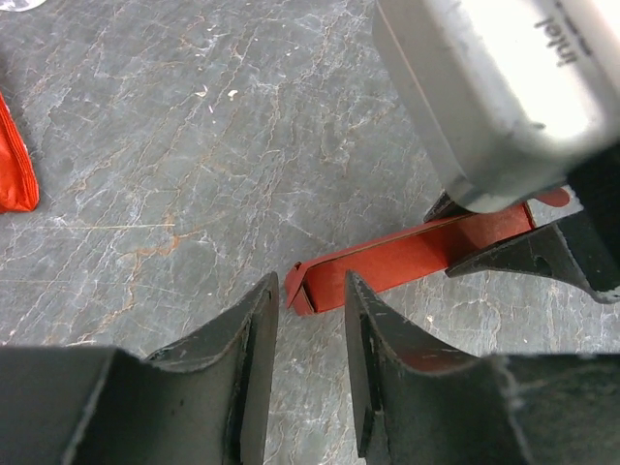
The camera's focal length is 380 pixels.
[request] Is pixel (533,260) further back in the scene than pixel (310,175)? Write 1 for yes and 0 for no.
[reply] 0
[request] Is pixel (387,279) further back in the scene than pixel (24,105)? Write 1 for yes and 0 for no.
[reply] 0
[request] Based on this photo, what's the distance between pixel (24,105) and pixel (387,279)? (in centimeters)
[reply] That's roughly 30.9 cm.
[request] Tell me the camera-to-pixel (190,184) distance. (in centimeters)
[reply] About 27.9 cm from the camera.
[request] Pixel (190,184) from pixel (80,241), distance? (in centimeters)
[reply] Close to 8.3 cm.
